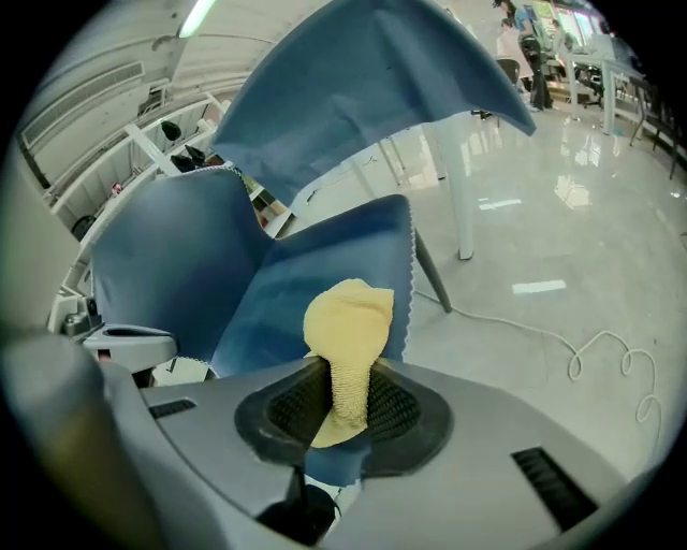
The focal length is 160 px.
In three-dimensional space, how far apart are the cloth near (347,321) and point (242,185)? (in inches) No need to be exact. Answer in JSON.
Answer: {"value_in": 17}
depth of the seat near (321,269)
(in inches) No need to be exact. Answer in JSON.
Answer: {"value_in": 10}
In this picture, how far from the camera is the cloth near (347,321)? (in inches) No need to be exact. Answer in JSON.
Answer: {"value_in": 4}
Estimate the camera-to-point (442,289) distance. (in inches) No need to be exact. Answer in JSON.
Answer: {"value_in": 16}
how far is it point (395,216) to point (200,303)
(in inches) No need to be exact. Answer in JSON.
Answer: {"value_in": 16}
